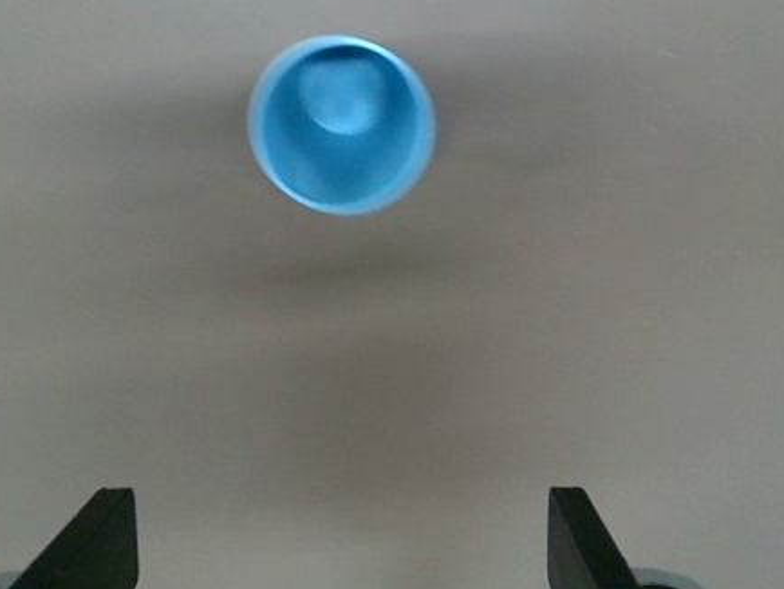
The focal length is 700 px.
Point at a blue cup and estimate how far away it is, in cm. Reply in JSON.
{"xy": [340, 114], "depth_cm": 41.6}
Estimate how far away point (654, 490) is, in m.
0.532
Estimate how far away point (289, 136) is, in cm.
38.2
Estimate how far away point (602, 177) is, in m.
0.438
